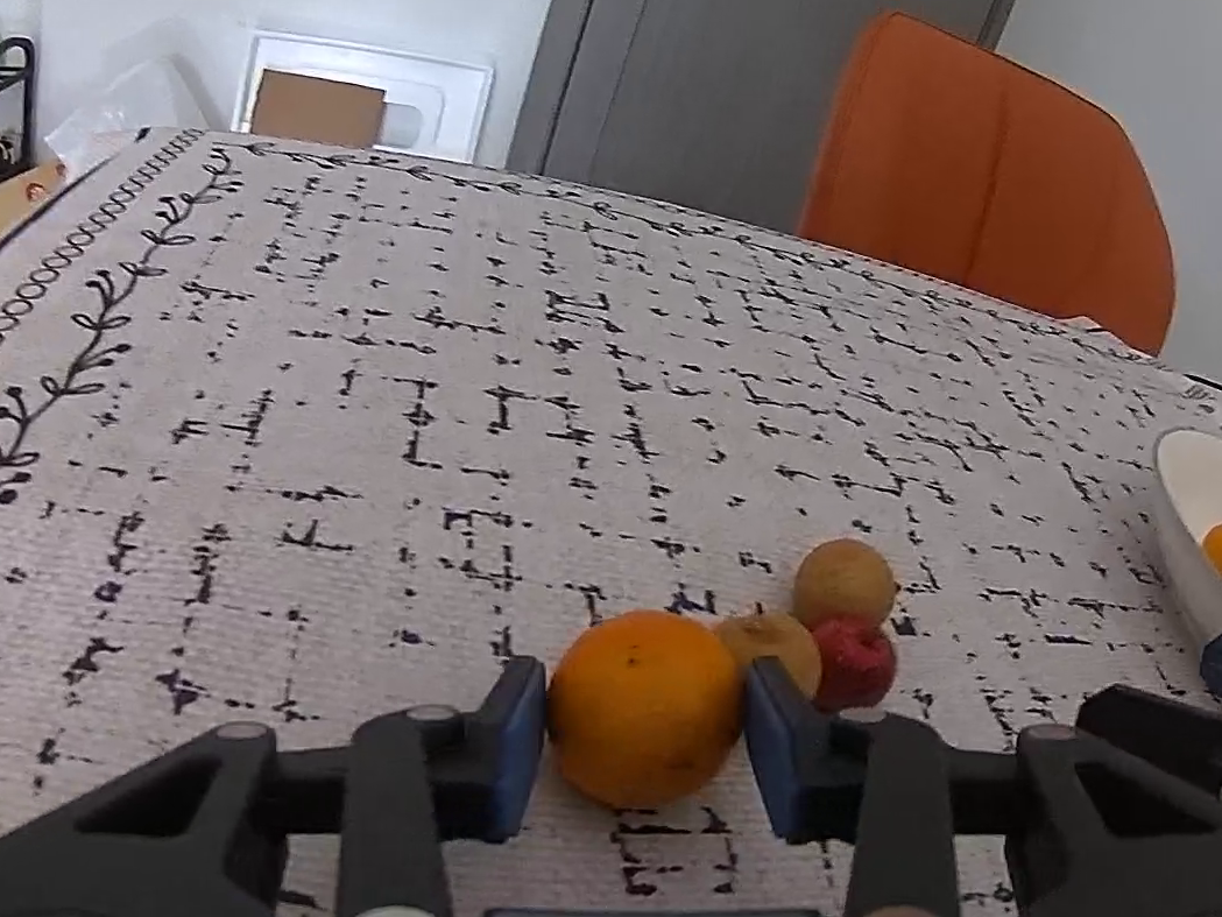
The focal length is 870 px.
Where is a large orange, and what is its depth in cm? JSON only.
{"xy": [648, 690], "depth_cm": 13.8}
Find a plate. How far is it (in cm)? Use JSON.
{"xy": [1212, 479], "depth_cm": 34.1}
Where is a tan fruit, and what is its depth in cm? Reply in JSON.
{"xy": [848, 579], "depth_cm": 21.4}
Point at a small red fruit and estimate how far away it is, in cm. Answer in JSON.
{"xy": [855, 653], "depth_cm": 19.6}
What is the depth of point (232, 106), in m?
1.410
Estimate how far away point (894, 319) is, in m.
0.416
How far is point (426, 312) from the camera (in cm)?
29.0
